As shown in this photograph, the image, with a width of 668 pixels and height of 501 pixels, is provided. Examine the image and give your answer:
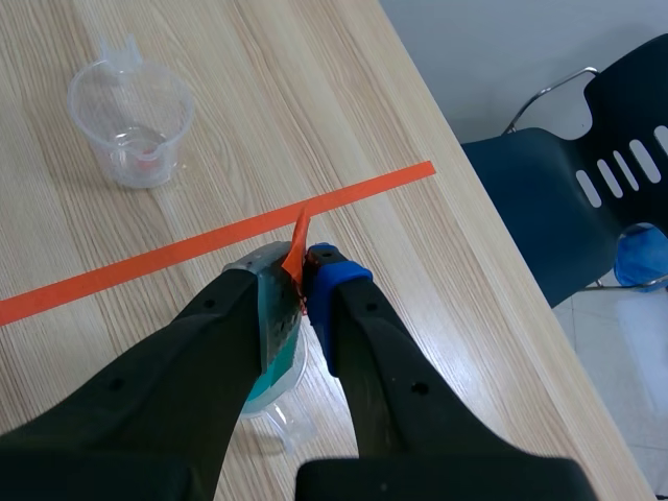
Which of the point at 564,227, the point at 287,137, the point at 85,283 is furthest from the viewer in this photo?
the point at 564,227

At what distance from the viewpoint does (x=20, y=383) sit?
1.055ft

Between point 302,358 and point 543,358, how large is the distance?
324mm

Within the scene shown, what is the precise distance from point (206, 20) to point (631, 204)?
3.618 ft

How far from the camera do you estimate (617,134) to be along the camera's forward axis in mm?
1013

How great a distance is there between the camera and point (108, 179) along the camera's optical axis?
392 mm

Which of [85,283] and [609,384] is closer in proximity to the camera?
[85,283]

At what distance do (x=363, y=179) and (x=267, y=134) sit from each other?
12.5cm

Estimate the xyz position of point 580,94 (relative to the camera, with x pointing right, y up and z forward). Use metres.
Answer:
(0.613, 0.393, 1.030)

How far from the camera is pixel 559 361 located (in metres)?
0.53

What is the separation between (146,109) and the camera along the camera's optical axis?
0.39 m

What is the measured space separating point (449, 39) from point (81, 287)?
1.01 m

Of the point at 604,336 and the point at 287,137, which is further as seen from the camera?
the point at 604,336

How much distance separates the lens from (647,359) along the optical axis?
161.0cm

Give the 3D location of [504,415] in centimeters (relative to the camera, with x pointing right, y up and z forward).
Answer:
(19.3, -19.7, 47.6)

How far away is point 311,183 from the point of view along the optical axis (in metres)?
0.47

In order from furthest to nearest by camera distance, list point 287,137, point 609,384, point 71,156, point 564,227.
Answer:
1. point 609,384
2. point 564,227
3. point 287,137
4. point 71,156

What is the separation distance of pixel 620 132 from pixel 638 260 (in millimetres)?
451

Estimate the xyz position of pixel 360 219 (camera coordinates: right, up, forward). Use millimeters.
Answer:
(23, 33, 482)

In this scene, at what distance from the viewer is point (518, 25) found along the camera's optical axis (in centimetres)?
95.3

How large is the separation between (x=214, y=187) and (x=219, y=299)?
14.20 inches

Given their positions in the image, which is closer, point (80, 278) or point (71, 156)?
point (80, 278)

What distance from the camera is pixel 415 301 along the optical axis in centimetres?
47.7
